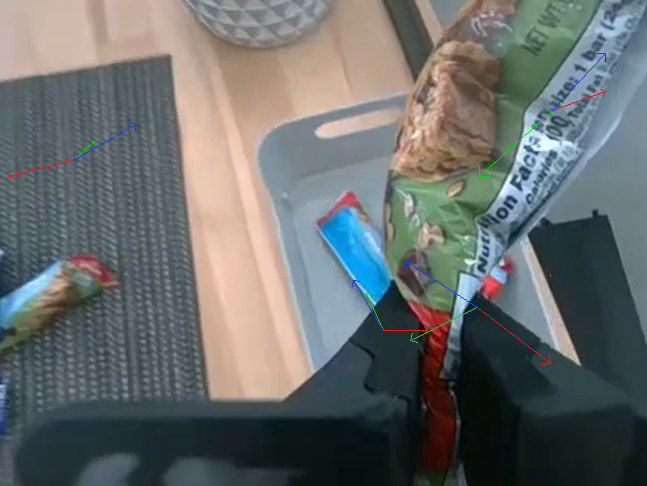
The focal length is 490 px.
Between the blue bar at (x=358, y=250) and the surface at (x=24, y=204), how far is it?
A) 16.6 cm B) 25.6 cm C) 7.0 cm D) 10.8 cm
B) 25.6 cm
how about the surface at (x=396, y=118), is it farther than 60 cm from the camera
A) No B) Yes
A) No
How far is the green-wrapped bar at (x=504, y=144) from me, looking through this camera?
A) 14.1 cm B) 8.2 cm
B) 8.2 cm
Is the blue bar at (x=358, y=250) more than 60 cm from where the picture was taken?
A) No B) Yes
A) No
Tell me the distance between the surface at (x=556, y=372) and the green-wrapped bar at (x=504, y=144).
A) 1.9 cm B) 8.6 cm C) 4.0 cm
C) 4.0 cm
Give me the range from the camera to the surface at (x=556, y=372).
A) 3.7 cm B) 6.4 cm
B) 6.4 cm
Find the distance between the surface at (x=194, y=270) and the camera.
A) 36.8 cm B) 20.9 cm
A) 36.8 cm
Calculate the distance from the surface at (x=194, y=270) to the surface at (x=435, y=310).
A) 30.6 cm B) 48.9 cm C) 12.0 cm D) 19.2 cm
A) 30.6 cm
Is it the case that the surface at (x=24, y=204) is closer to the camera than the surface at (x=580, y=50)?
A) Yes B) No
B) No
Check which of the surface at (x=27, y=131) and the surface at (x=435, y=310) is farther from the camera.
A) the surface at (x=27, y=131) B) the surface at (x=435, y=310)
A) the surface at (x=27, y=131)
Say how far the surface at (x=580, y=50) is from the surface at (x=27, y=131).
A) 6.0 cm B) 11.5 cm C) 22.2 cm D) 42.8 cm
D) 42.8 cm
